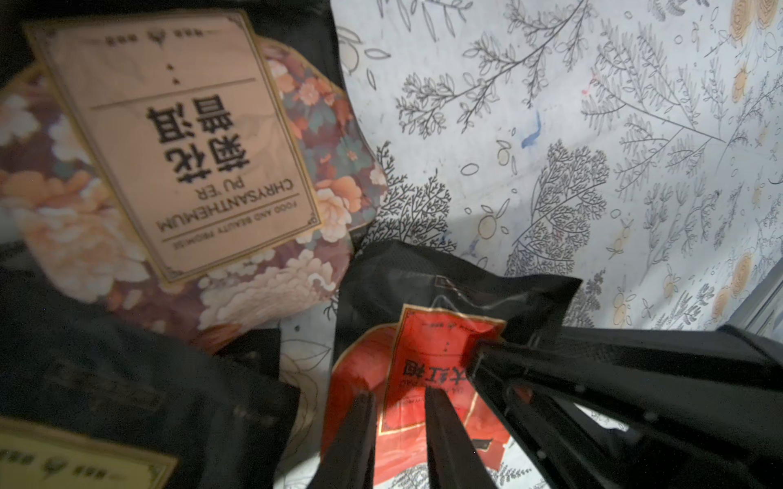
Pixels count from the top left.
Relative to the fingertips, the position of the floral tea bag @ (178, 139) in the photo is higher.
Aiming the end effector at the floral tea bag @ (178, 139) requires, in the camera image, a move up.
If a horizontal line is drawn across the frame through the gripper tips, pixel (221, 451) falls below it.
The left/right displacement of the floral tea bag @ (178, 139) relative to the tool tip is 1.7 inches to the left.
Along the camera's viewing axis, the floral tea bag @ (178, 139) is 2.2 inches out.
